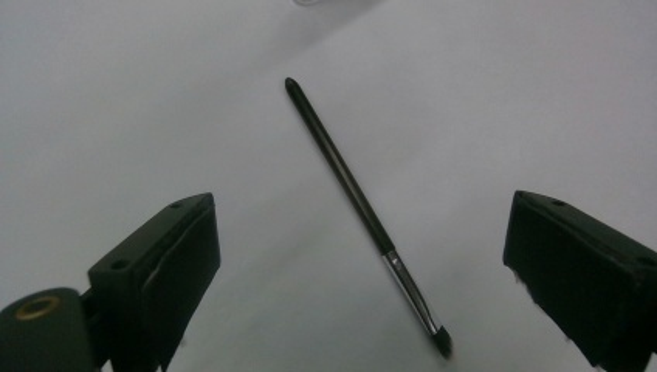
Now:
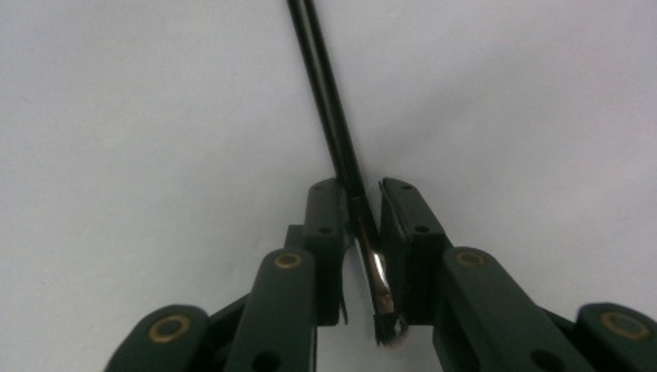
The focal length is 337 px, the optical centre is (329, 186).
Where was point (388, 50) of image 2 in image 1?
[390, 172]
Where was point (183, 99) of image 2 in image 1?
[271, 203]
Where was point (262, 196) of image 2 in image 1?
[320, 262]
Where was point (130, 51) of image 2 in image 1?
[242, 177]
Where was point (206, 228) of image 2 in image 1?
[282, 287]
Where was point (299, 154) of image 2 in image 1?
[343, 233]
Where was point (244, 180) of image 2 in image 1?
[307, 252]
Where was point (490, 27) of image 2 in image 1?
[444, 158]
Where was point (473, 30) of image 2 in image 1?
[436, 160]
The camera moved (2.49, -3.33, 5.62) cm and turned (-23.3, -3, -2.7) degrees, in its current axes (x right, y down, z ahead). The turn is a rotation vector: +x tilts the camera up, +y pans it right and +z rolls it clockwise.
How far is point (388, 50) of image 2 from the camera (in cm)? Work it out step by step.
Same point in image 1: (390, 172)
Lens distortion: small
Corrected for the turn = (390, 172) rotated by (23.3, 3, 2.7) degrees = (420, 27)
Parallax in x = 420 - 388 = 32 px
Pixels from centre = 420 - 329 = 91 px
Depth = (focal length * move right - pixels from centre * move ahead) / parallax = (337 * 2.49 - 91 * 5.62) / 32 = (839.13 - 511.42) / 32 = 327.71 / 32 = 10.2 cm
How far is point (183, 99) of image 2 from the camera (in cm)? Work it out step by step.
Same point in image 1: (271, 203)
Lens distortion: small
Corrected for the turn = (271, 203) rotated by (23.3, 3, 2.7) degrees = (289, 58)
Parallax in x = 289 - 183 = 106 px
Pixels from centre = 289 - 329 = -40 px
Depth = (focal length * move right - pixels from centre * move ahead) / parallax = (337 * 2.49 - (-40) * 5.62) / 106 = (839.13 - (-224.8)) / 106 = 1063.93 / 106 = 10.0 cm
